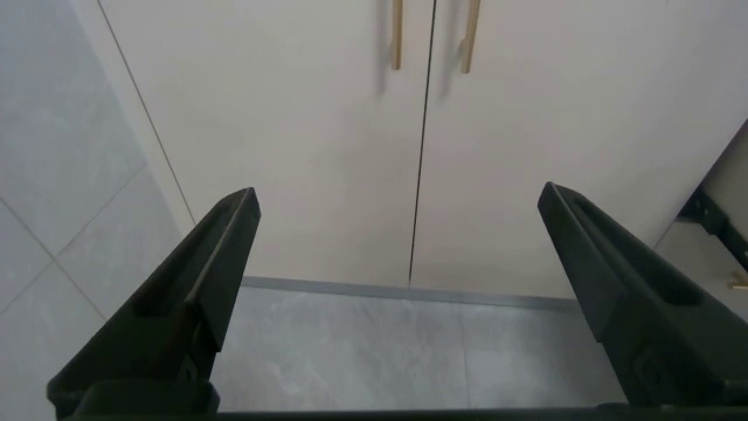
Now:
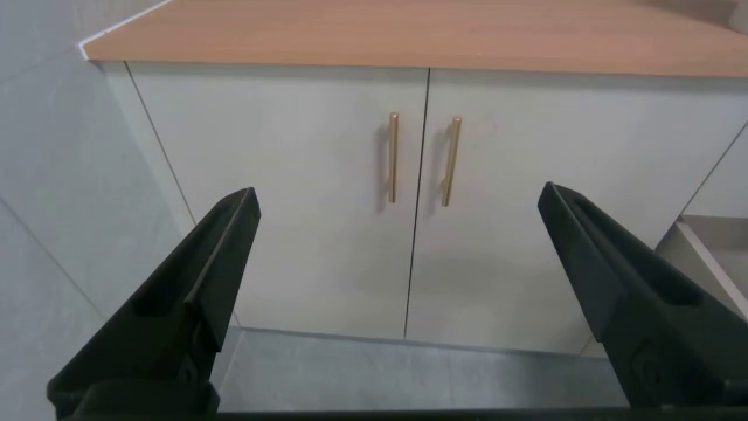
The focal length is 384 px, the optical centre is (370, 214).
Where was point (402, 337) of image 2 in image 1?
[407, 284]
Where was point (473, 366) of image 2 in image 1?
[489, 323]
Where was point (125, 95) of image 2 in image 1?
out of view
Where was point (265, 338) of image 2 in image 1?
[248, 294]
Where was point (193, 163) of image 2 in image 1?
[141, 25]
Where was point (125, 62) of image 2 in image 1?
out of view
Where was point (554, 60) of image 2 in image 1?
out of view
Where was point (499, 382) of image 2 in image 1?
[520, 340]
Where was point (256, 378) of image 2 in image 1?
[236, 336]
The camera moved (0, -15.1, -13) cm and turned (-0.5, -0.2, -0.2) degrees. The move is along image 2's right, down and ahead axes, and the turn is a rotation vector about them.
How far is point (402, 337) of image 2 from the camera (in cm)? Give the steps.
In image 1: (407, 284)
Lens distortion: small
With the camera's turn undone = (407, 284) rotated by (0.5, 0.2, 0.2) degrees = (408, 281)
Disparity in y = 281 - 337 = -56 px
Pixels from centre = 281 - 214 = 67 px
Depth = (focal length · move down - pixels from centre · move ahead) / disparity = (384 · (-15.1) - 67 · (-13)) / (-56) = (-5798.4 - (-871)) / (-56) = -4927.4 / (-56) = 88.0 cm
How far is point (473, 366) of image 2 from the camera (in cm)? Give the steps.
In image 1: (489, 323)
Lens distortion: small
With the camera's turn undone = (489, 323) rotated by (0.5, 0.2, 0.2) degrees = (490, 320)
Disparity in y = 320 - 366 = -46 px
Pixels from centre = 320 - 214 = 106 px
Depth = (focal length · move down - pixels from centre · move ahead) / disparity = (384 · (-15.1) - 106 · (-13)) / (-46) = (-5798.4 - (-1378)) / (-46) = -4420.4 / (-46) = 96.1 cm
